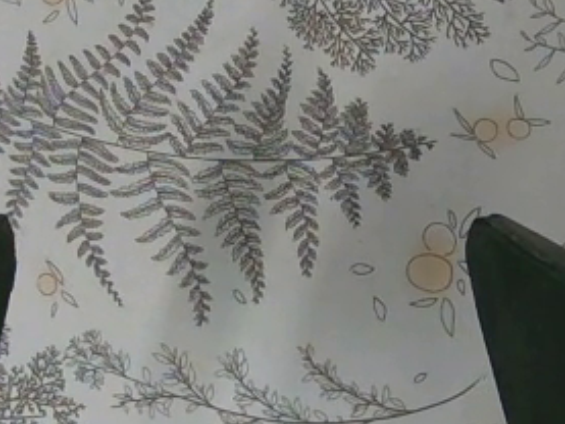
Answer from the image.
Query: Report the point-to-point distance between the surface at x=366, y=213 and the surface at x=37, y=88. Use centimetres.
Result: about 11.9 cm
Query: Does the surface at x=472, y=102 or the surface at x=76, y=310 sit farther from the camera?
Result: the surface at x=76, y=310
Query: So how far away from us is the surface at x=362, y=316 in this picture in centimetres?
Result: about 23.8 cm
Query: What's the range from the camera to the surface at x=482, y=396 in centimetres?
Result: about 22.9 cm
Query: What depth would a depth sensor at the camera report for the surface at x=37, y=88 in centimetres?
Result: about 26.7 cm
